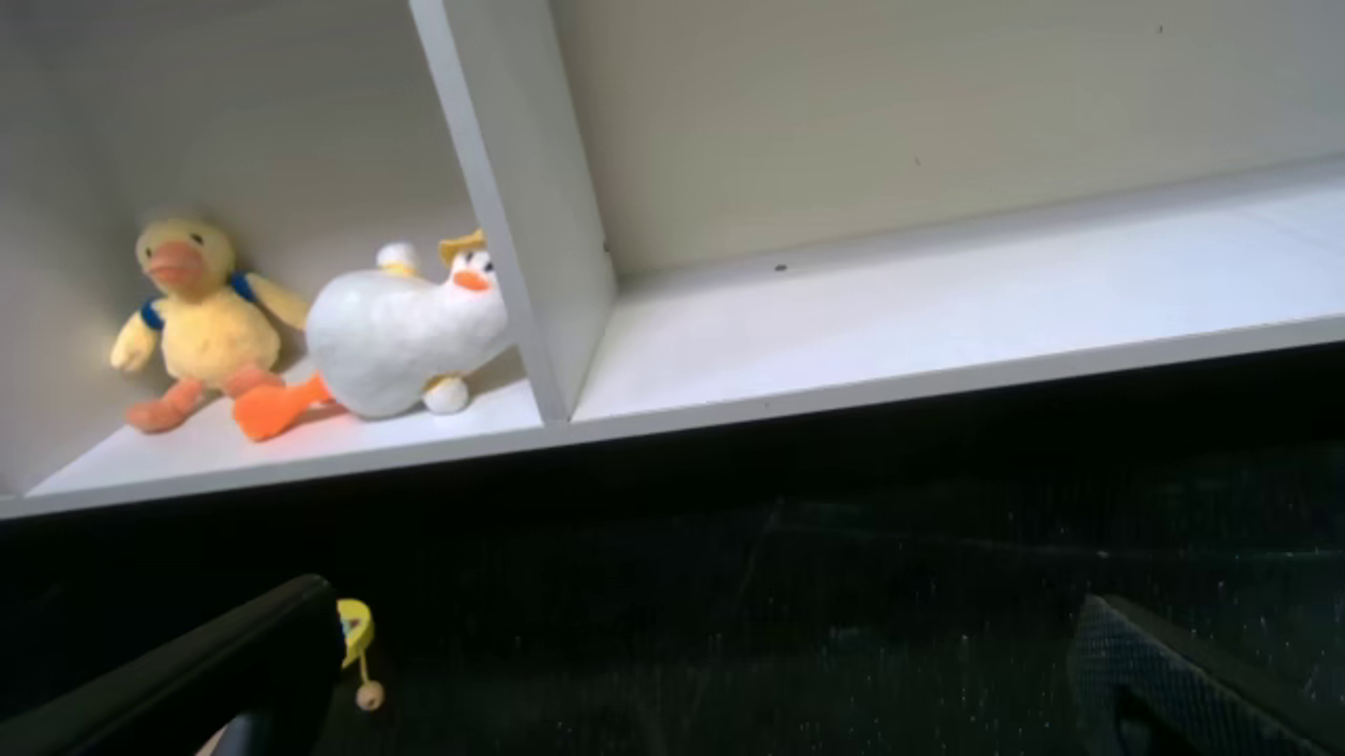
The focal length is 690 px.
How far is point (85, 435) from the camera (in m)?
0.41
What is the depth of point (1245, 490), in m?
0.32
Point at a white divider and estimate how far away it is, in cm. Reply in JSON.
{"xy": [488, 38], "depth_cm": 29.2}
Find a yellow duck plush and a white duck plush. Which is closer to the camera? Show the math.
Yellow duck plush: pixel (221, 339), depth ≈ 43.0 cm
White duck plush: pixel (404, 332), depth ≈ 33.9 cm
Comparison: 33.9 < 43.0
Closer: white duck plush
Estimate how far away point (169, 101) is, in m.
0.43
